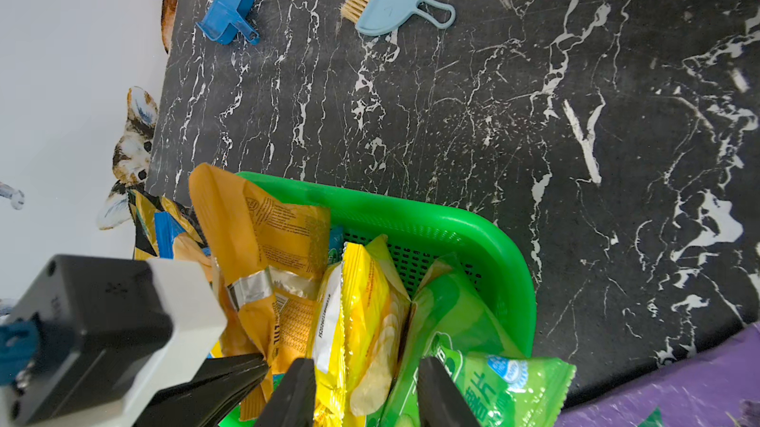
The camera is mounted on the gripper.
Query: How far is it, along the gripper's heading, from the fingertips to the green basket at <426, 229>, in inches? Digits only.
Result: 7.3
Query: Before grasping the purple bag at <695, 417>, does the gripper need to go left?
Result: no
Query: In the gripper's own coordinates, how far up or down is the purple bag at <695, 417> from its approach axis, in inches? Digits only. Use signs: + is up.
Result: -6.1
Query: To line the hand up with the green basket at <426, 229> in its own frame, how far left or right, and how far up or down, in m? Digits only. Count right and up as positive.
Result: [0.052, -0.072]
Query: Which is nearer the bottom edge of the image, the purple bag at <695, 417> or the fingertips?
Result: the purple bag at <695, 417>
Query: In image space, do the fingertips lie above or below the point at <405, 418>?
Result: above
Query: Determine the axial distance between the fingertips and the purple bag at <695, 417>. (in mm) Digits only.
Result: 79
